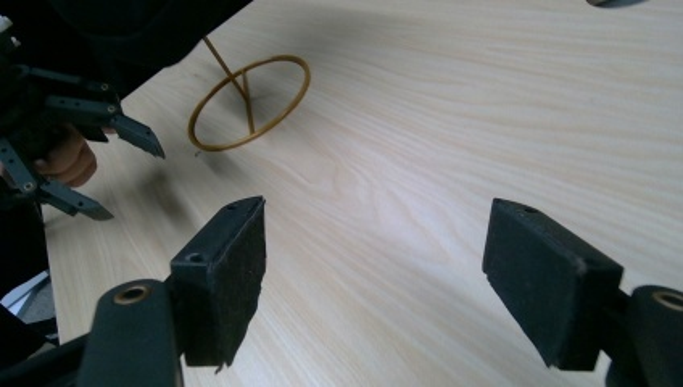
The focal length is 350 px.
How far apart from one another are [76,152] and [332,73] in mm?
252

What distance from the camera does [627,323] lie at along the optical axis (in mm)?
61

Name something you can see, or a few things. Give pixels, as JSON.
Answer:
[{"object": "cord", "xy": [250, 100]}]

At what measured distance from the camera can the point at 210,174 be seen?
347 millimetres

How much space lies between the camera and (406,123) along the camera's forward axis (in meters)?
0.286

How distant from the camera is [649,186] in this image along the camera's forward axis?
18.7 centimetres

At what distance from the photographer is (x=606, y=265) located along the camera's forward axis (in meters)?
0.064

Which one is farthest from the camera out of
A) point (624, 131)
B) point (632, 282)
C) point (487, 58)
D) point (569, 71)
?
point (487, 58)

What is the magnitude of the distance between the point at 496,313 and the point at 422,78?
214mm

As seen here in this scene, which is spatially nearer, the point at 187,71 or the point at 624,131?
the point at 624,131

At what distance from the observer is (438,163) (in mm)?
250

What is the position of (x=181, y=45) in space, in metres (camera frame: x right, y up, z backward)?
(-0.119, 0.110, -0.260)

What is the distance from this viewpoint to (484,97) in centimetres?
27.2

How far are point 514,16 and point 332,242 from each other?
10.52 inches

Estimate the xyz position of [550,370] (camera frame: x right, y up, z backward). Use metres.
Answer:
(0.093, -0.079, -0.155)

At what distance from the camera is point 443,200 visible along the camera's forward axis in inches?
9.03

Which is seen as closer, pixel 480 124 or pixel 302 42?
pixel 480 124

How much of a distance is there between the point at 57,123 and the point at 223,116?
0.166 m
